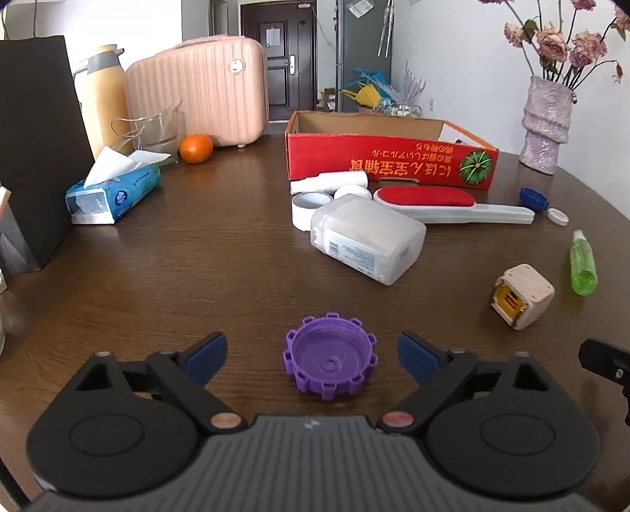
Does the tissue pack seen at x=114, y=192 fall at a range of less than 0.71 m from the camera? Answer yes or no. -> yes
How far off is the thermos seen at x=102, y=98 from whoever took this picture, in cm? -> 45.4 cm
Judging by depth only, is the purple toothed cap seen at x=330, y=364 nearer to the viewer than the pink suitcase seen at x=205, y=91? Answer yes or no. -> yes
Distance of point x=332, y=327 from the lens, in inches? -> 7.2 in
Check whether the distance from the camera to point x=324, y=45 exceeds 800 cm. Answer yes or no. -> no
